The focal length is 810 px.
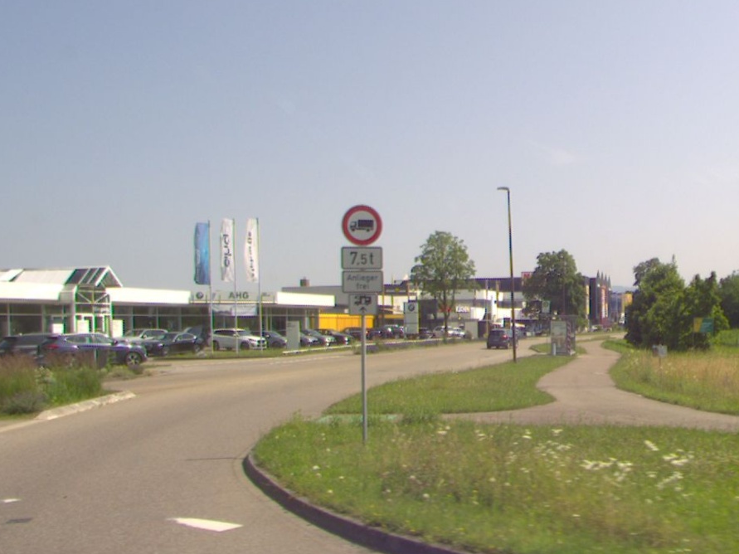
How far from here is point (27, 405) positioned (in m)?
19.5

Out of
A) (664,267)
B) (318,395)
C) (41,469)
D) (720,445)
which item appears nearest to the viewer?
(720,445)

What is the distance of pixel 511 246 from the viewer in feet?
127

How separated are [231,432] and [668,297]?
1810 inches

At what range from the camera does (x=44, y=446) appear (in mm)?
13817

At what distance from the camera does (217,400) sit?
71.6 feet

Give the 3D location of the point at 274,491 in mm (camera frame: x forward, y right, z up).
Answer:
(8765, -958, -2161)

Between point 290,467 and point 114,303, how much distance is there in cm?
6157

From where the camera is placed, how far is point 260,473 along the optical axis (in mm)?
9744

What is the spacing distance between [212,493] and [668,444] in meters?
5.56

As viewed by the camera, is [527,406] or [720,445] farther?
[527,406]

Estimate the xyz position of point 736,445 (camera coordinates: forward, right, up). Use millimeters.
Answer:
(9520, 4588, -2037)

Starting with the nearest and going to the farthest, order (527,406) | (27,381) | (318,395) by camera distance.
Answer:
(527,406) < (27,381) < (318,395)

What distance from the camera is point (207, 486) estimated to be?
373 inches

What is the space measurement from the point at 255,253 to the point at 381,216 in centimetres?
4002

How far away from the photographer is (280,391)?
25.5 metres

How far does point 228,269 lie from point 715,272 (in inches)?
1137

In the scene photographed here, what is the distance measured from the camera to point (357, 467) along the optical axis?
983cm

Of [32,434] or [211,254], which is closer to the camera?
[32,434]

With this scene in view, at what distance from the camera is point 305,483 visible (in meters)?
8.36

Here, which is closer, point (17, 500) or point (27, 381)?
point (17, 500)

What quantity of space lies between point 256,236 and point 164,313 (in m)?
24.0

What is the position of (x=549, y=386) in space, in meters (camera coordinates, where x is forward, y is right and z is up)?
(23.97, 5.40, -3.14)
